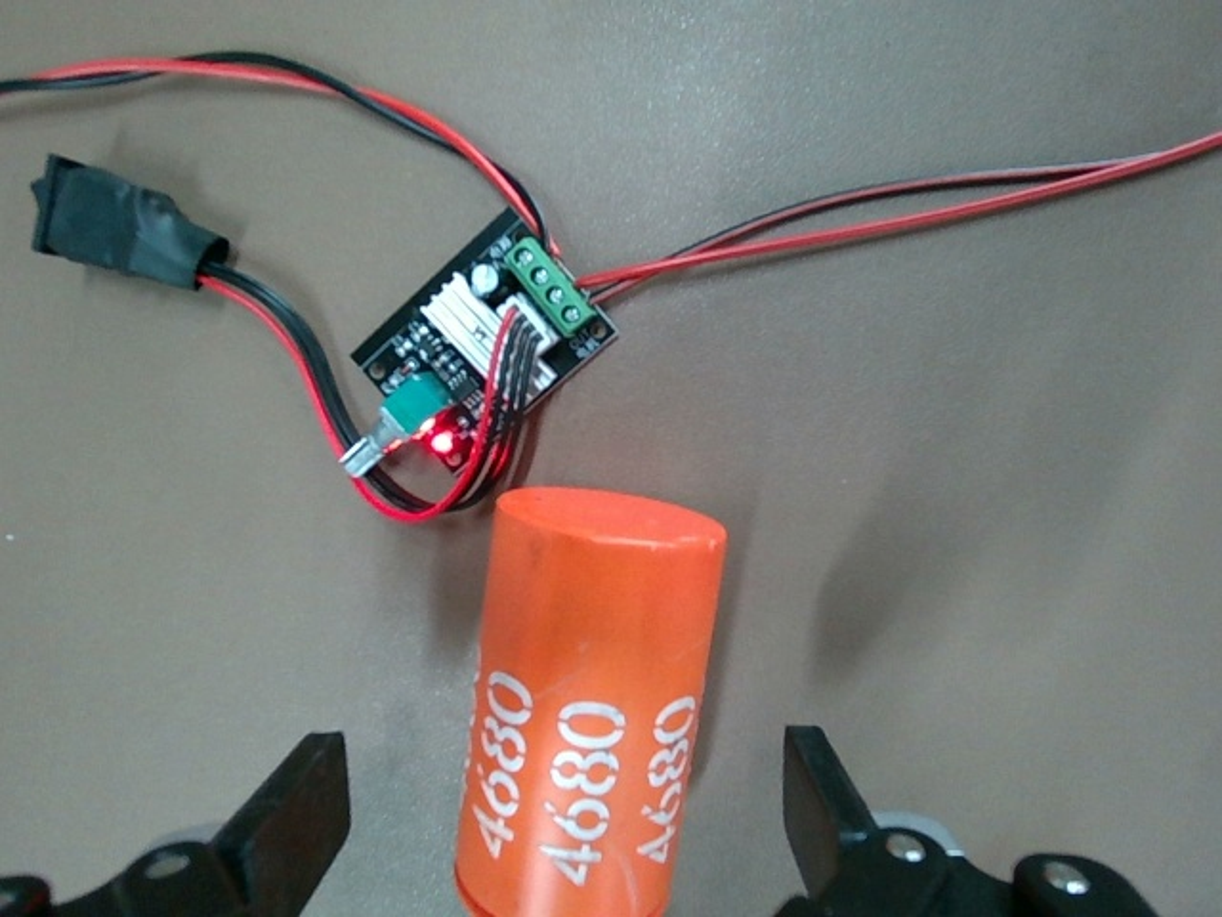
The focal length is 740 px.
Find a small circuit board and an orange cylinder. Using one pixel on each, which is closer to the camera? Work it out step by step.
Small circuit board: at (426, 358), depth: about 16.2 cm
Orange cylinder: at (604, 581), depth: about 12.4 cm
Depths: 12.4 < 16.2
Answer: orange cylinder
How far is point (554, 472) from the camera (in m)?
0.170
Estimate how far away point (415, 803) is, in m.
0.182
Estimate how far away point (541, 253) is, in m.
0.154
